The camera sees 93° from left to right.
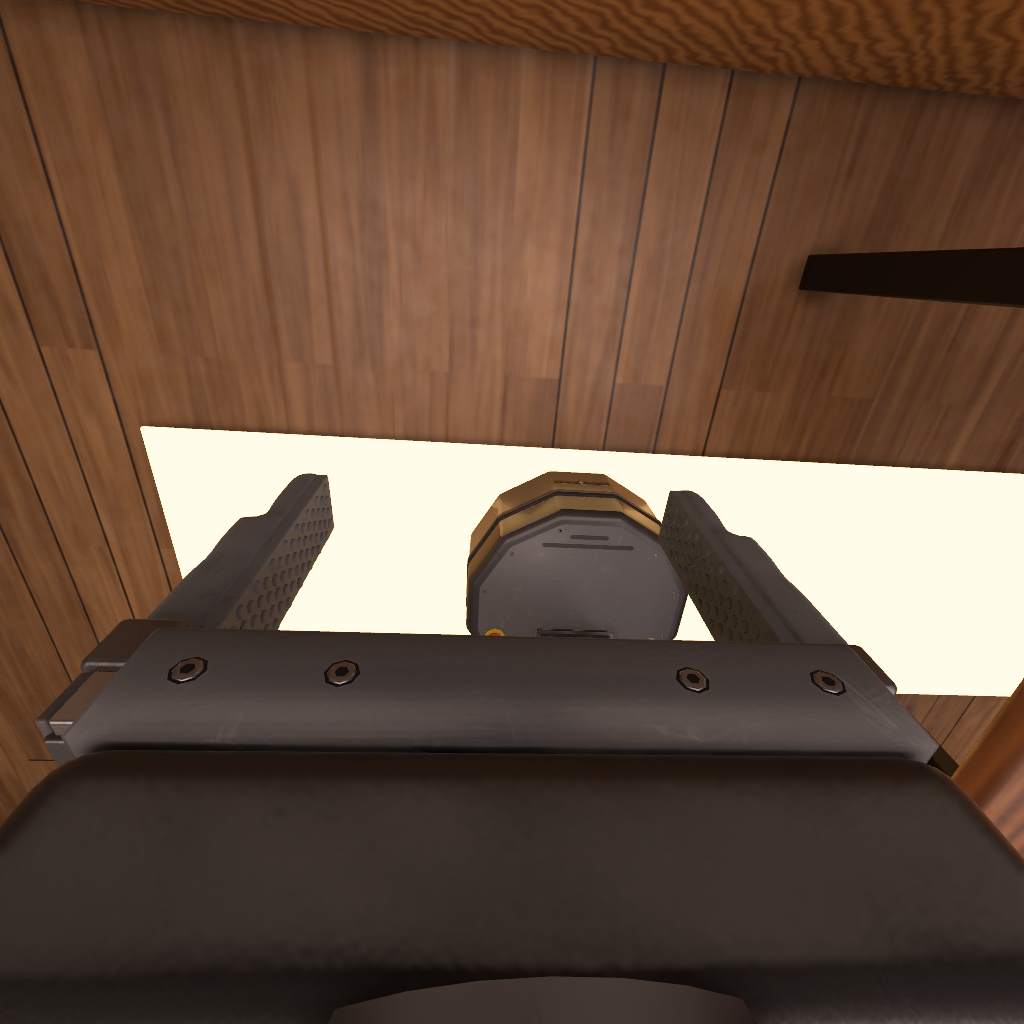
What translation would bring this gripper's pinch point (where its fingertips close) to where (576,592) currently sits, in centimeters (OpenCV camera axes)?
(14.8, 18.1, 92.9)

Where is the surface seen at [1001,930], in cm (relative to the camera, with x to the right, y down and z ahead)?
(4.6, 3.9, 4.6)

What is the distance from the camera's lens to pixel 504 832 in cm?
5.0

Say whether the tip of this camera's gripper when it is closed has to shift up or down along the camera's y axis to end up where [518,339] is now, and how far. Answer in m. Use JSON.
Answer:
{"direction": "up", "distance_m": 0.392}

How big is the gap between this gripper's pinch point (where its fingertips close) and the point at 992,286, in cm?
87.2

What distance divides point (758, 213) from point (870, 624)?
1235mm

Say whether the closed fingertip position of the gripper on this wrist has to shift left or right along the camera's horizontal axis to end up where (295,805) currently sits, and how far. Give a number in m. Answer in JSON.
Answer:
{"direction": "left", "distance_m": 0.019}

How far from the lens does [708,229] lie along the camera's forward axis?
1.023 metres

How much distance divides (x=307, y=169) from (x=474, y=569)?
868 mm

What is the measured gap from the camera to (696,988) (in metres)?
0.039

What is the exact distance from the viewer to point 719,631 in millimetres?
124

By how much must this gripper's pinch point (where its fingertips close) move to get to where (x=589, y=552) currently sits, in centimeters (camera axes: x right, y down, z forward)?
(17.0, 8.8, 88.3)

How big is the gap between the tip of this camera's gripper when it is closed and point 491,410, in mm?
1048

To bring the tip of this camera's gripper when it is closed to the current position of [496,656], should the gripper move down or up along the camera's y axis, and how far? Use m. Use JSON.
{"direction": "down", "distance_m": 0.023}

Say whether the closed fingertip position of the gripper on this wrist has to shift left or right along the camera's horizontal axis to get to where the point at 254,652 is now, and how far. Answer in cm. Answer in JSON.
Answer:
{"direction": "left", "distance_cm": 3.4}

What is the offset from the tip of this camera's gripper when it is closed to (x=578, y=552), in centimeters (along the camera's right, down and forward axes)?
(14.6, 8.8, 88.2)

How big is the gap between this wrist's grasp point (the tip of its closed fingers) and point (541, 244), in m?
1.031

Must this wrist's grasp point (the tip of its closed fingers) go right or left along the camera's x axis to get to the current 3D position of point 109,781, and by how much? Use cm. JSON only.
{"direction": "left", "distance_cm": 3.9}

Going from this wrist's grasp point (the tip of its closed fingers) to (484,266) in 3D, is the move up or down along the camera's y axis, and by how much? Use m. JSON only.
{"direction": "up", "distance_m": 0.523}

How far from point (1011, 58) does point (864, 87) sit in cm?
21.0
